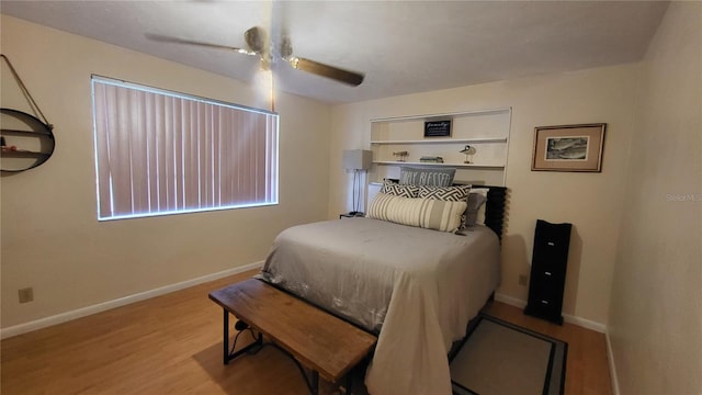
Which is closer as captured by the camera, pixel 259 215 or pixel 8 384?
pixel 8 384

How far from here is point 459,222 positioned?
2520 mm

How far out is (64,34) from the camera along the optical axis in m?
2.13

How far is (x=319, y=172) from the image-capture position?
426 centimetres

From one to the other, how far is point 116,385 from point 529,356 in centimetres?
267

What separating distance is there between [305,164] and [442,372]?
3.12 metres

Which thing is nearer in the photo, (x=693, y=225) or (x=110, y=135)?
(x=693, y=225)

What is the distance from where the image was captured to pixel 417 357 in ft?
4.90

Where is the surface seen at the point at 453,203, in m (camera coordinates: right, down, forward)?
(0.92, 0.05, 2.57)

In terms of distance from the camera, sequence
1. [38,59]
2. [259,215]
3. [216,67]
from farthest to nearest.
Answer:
[259,215]
[216,67]
[38,59]

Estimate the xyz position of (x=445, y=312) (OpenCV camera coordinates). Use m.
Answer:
(0.56, 0.68, 1.69)

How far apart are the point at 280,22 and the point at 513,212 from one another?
2.64 m

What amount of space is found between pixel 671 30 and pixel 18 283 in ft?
14.3

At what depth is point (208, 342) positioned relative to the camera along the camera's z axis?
2.09 m

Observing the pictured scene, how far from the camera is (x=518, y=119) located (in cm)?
277

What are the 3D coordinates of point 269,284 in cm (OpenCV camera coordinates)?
(-63, 67, 219)

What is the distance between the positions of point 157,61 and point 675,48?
3563 mm

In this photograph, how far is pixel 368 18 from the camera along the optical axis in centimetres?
175

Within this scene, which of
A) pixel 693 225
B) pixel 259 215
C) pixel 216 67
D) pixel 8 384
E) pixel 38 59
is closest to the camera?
pixel 693 225

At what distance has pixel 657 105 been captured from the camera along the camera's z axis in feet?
5.21

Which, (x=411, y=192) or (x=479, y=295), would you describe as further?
(x=411, y=192)

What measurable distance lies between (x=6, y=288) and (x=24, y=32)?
1812mm

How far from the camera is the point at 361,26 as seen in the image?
6.12 ft
